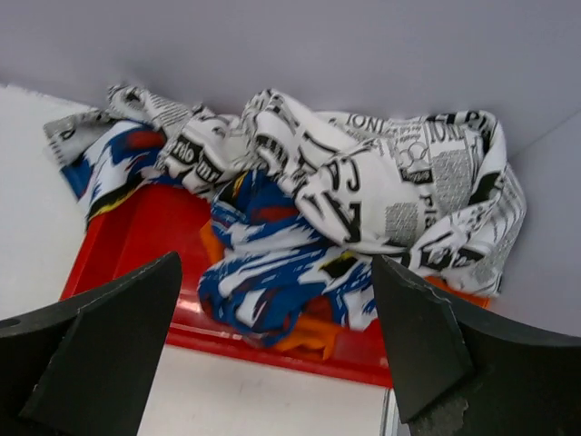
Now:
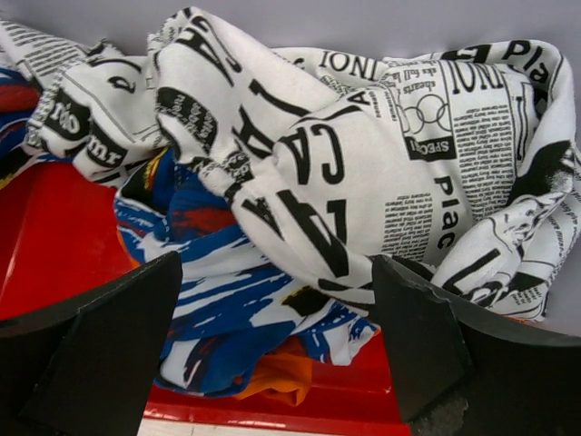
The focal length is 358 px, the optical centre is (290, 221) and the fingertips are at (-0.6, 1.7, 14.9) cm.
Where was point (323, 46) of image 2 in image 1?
[349, 111]
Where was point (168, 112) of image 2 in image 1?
[261, 146]
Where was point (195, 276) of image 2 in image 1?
[263, 250]
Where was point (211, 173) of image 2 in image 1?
[284, 181]
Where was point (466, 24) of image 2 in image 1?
[440, 100]
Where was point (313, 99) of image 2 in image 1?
[342, 143]
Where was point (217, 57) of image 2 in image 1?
[287, 118]
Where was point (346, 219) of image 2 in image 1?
[361, 213]
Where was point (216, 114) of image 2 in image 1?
[287, 150]
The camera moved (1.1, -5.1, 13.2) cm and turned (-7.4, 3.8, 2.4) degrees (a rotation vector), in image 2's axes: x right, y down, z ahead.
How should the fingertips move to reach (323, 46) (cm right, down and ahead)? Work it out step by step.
Same point in image 1: (349, 111)
Lens distortion: small, but there's too little parallax to triangulate reliably
Depth ≈ 27.3 cm
Right of the camera = (x - centre x) · depth / focal length = (323 - 290) · 27.3 / 358 = 2.5 cm
Down from the camera = (y - centre y) · depth / focal length = (46 - 221) · 27.3 / 358 = -13.3 cm
Offset = (right, down, depth) - fingertips = (2.5, -13.3, 27.3) - (-0.6, 1.7, 14.9) = (3.1, -15.0, 12.4) cm
Between the fingers? no
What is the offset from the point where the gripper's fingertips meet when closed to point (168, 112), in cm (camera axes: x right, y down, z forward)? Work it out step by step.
Same point in image 1: (261, 146)
Lens distortion: small
With the camera's turn undone = (261, 146) rotated by (7.4, -3.8, -2.4) degrees = (231, 97)
Disparity in x = 231 - 168 = 63 px
Pixels from centre = 231 - 290 = -59 px
Depth = (focal length · move right - pixels from centre · move ahead) / disparity = (358 · 1.1 - (-59) · 13.2) / 63 = (393.8 - (-778.8)) / 63 = 1172.6 / 63 = 18.6 cm
Right of the camera = (x - centre x) · depth / focal length = (168 - 290) · 18.6 / 358 = -6.3 cm
Down from the camera = (y - centre y) · depth / focal length = (112 - 221) · 18.6 / 358 = -5.7 cm
Offset = (right, down, depth) - fingertips = (-6.3, -5.7, 18.6) - (-0.6, 1.7, 14.9) = (-5.7, -7.4, 3.7) cm
Between the fingers? no
